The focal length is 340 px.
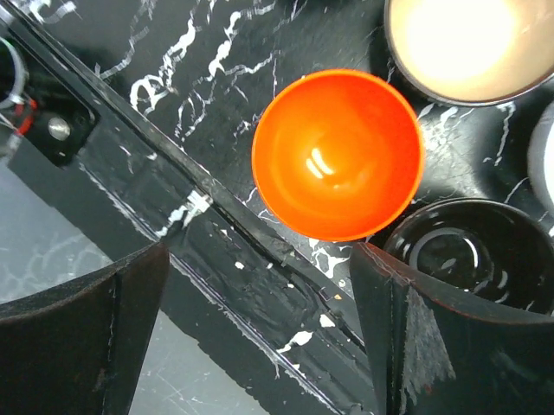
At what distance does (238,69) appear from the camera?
0.28m

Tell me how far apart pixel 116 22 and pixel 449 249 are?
1.111 ft

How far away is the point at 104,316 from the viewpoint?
0.299ft

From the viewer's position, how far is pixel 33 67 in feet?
1.03

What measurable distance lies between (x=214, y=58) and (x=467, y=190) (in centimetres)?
23.2

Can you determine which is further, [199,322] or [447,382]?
[199,322]

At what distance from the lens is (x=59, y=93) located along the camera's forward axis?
0.32m

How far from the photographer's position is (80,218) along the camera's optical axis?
34.1 cm

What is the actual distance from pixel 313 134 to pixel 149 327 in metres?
0.18

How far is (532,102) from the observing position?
244mm

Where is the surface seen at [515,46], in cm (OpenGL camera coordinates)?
(15.4, 10.6, -21.7)

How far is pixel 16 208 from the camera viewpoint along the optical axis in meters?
0.36

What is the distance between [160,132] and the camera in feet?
1.01

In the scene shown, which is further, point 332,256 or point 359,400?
point 359,400

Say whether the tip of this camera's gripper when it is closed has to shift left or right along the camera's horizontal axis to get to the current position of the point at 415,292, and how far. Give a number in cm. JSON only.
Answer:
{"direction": "right", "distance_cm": 4.4}

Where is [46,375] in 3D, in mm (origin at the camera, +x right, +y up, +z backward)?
(-47, -33, -68)

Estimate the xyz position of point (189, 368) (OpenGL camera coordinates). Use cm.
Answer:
(-9.1, -16.2, -34.7)

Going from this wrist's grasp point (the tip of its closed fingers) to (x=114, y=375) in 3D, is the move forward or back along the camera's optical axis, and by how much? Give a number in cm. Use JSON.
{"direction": "back", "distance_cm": 5.2}

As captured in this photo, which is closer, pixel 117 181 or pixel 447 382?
pixel 447 382

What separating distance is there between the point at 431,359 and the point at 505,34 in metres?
0.24

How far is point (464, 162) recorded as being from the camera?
0.26 m

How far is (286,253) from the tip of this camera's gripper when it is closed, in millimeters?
159

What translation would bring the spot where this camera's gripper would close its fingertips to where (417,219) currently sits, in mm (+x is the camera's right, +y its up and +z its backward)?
(100, 11, -74)

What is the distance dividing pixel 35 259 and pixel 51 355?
364 millimetres

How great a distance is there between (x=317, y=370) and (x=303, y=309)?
6.2cm

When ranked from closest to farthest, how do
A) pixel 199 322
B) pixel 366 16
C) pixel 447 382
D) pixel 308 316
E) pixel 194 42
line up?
pixel 447 382 → pixel 366 16 → pixel 194 42 → pixel 308 316 → pixel 199 322

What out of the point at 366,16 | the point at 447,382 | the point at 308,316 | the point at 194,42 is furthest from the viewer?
the point at 308,316
